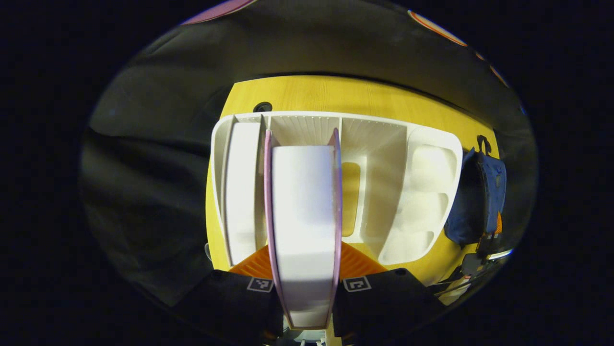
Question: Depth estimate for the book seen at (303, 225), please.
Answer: about 3.1 in

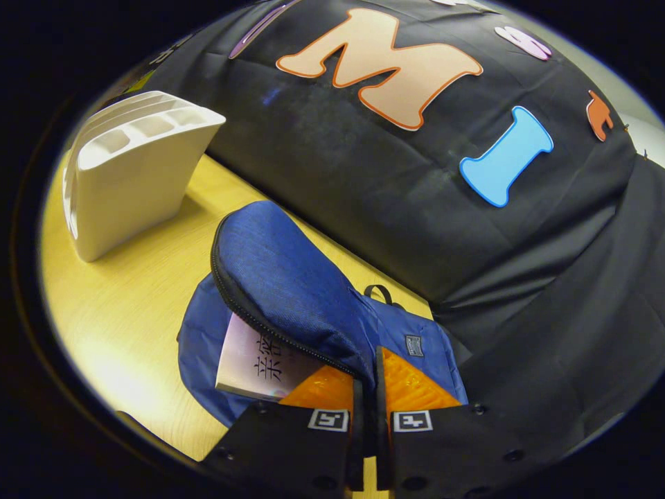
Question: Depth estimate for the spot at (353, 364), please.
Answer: about 4.0 in

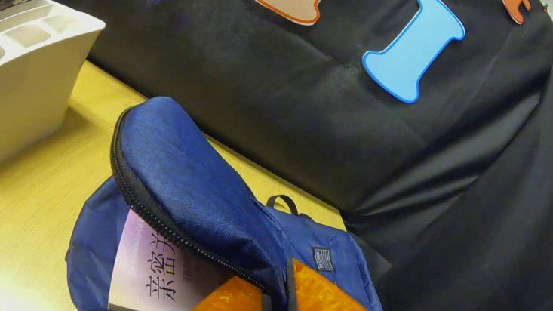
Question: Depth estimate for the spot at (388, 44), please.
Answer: about 15.9 in

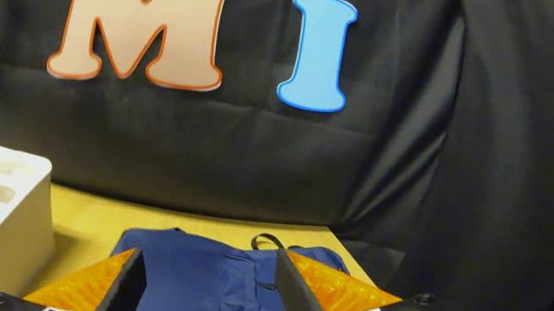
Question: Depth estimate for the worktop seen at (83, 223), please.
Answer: about 16.4 in

